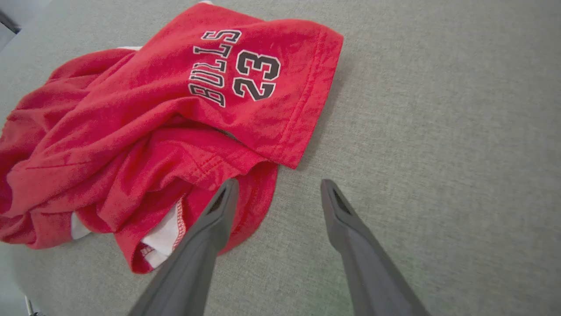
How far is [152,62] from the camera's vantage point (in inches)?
6.18

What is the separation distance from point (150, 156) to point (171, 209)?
0.04m

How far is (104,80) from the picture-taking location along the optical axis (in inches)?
6.27

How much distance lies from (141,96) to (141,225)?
9.0cm

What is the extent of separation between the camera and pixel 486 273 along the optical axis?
11.6 centimetres

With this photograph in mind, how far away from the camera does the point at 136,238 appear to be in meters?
0.15

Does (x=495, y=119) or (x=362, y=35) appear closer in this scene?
(x=495, y=119)

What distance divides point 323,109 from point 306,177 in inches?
2.29

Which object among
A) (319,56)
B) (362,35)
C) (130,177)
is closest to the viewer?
(130,177)

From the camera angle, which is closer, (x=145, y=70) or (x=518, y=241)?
(x=518, y=241)

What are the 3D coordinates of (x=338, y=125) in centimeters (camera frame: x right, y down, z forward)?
(4.5, -2.4, 16.5)

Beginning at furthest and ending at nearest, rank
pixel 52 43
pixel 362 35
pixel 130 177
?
pixel 52 43, pixel 362 35, pixel 130 177

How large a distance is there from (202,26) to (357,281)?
0.20 meters

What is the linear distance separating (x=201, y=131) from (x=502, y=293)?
20.5 centimetres

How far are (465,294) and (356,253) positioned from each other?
99 mm

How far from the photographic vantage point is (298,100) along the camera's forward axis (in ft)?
0.52

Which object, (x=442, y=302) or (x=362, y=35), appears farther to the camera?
(x=362, y=35)

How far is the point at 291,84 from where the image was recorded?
0.523 feet

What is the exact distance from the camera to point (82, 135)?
14.1cm

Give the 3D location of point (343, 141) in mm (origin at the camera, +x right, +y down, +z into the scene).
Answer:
(47, -11, 160)

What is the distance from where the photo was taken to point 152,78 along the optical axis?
158 mm

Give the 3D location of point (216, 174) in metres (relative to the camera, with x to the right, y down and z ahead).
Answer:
(-0.040, 0.011, 0.138)

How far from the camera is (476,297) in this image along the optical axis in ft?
0.37
